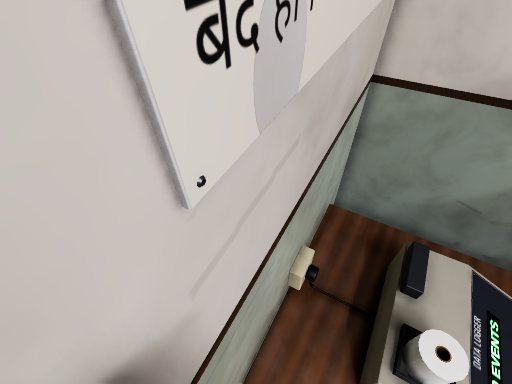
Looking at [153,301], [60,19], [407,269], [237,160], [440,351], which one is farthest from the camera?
[407,269]

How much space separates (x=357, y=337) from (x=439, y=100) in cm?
62.0

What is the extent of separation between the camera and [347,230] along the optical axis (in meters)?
0.81

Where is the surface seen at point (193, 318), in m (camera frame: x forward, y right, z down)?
(0.208, -0.050, 0.101)

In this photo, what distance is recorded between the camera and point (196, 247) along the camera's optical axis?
17.1 cm

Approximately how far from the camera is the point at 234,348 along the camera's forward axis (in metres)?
0.38

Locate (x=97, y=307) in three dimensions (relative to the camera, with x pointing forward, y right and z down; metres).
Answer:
(0.112, -0.068, 0.049)

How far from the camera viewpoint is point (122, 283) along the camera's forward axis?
0.12 metres

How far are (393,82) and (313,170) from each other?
1.464 feet

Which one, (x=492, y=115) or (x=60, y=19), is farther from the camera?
(x=492, y=115)

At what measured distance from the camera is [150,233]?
0.12m

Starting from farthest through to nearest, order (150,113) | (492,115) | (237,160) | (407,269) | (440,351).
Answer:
1. (492,115)
2. (407,269)
3. (440,351)
4. (237,160)
5. (150,113)

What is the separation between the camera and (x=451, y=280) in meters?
0.56

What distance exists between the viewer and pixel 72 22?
6.8 centimetres

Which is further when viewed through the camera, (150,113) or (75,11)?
(150,113)

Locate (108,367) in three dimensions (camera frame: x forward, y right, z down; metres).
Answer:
(0.133, -0.075, 0.089)

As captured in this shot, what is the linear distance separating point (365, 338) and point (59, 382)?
659 mm

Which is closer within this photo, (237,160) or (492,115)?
(237,160)

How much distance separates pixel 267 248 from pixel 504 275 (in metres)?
0.76

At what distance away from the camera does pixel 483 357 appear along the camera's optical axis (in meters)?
0.48

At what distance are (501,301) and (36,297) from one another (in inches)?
31.54

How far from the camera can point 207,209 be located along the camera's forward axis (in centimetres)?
16.6

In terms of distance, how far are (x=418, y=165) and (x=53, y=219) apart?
0.93 m
